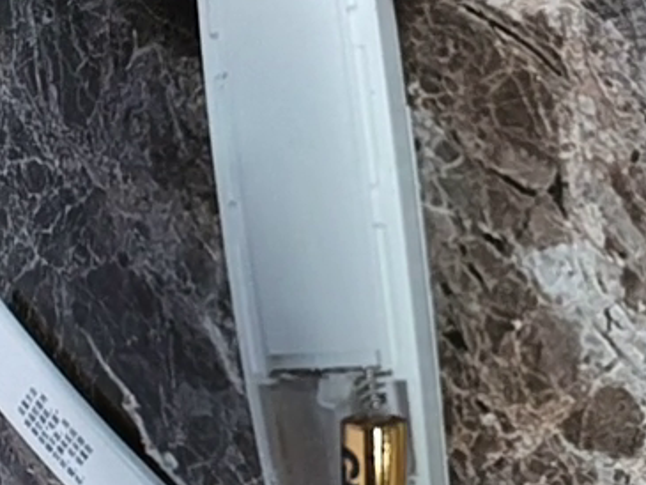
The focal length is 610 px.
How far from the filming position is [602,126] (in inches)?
3.92

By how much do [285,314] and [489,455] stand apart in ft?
0.184

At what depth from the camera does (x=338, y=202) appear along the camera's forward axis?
0.290ft

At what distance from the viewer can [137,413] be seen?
14.2 centimetres

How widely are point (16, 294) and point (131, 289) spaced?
0.132 feet

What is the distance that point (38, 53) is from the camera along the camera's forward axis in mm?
135

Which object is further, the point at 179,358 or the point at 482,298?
the point at 179,358

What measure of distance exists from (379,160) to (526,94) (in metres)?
0.036

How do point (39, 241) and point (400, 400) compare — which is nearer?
point (400, 400)

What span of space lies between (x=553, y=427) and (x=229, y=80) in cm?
8.8

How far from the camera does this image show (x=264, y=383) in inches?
3.83

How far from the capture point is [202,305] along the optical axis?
130 millimetres

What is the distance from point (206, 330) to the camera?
13.1 centimetres

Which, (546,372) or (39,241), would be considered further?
(39,241)

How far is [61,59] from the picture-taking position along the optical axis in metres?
0.133

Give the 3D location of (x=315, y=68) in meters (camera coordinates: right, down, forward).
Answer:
(-0.001, -0.026, 0.087)

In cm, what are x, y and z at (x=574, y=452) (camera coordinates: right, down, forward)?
(5.0, 4.2, 11.0)

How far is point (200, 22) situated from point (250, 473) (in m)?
0.098

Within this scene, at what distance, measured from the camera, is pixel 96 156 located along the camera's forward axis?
13.3 cm

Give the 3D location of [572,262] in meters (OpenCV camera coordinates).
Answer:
(0.046, 0.004, 0.105)
